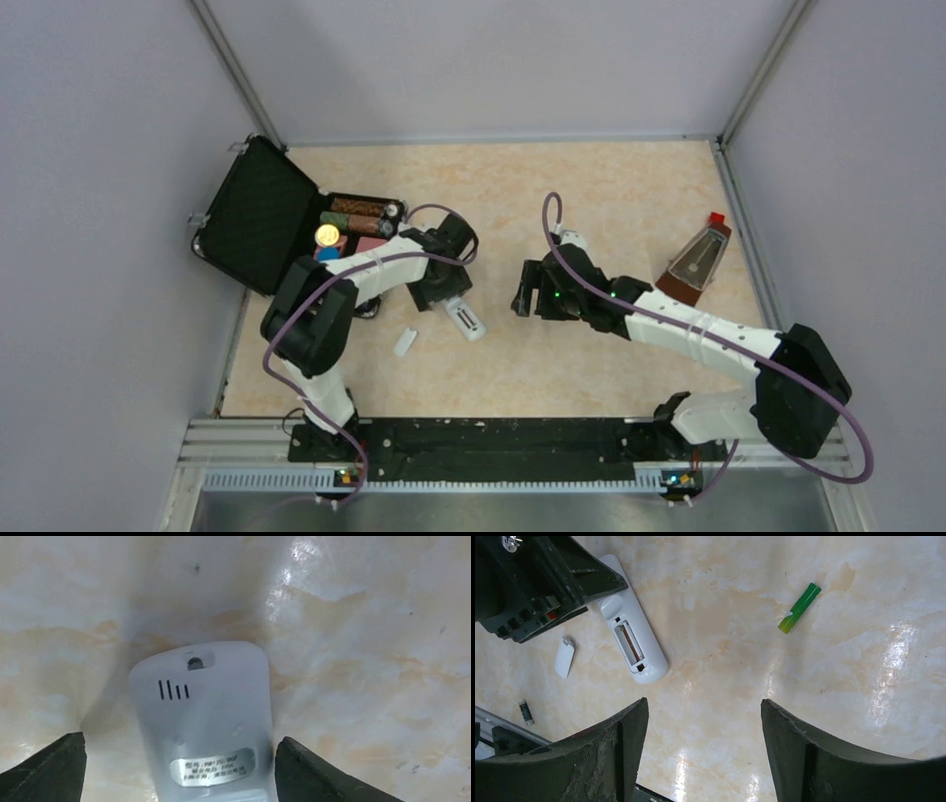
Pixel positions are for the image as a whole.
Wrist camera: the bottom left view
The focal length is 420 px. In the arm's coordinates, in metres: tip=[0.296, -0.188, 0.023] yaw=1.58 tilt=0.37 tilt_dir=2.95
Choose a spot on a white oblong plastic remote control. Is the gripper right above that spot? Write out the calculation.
White oblong plastic remote control: pixel (210, 752)
Going straight down, the gripper lands at: (176, 748)
Offset right in the image ≈ 0.009 m
Offset up in the image ≈ 0.008 m
Image right, in the arm's axes = (cos(yaw), sin(yaw)) = (cos(1.58), sin(1.58)) = (-0.009, 1.000)
Image up, in the arm's axes = (-sin(yaw), cos(yaw)) = (-1.000, -0.009)
Move = offset right × image right + offset up × image up = 0.009 × (-0.009, 1.000) + 0.008 × (-1.000, -0.009) = (-0.008, 0.009) m
New position = tip + move = (0.296, -0.188) + (-0.008, 0.009) = (0.288, -0.179) m
Distance to move = √((-0.008)² + 0.009²) = 0.012 m
Lined up (within 0.02 m)? 0.012 < 0.02, so yes
